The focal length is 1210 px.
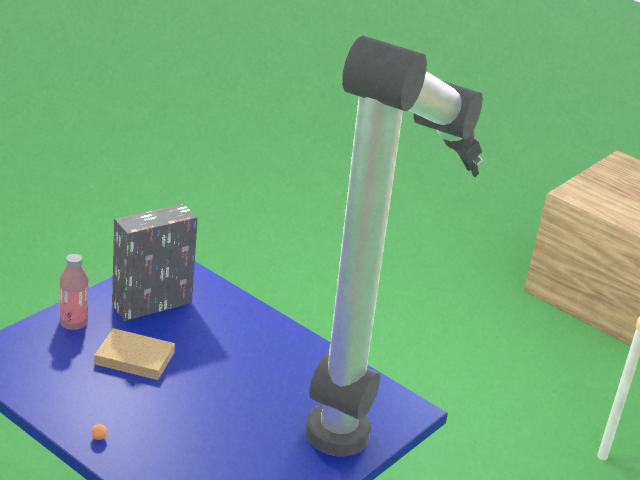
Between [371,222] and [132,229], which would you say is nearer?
[371,222]

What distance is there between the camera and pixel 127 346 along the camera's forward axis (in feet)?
7.695

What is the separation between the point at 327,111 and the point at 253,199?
0.806 m

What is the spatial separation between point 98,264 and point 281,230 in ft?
2.119

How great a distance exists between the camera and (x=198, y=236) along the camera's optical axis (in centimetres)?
401.4

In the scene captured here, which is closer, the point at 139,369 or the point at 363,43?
the point at 363,43

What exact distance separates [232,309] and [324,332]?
1.137 meters

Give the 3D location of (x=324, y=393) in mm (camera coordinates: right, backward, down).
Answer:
(8, -2137, 270)

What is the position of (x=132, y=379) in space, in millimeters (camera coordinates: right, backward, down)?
(-355, -2300, 264)

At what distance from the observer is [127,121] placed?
4.651 metres

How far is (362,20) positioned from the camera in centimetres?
580.0

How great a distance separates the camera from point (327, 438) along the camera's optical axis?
216.7 cm

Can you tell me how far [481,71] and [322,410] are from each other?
349.2 centimetres

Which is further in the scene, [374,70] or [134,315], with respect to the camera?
[134,315]

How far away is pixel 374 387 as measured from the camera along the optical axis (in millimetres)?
2162

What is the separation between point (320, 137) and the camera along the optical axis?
15.478 ft

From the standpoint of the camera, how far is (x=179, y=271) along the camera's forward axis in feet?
8.093
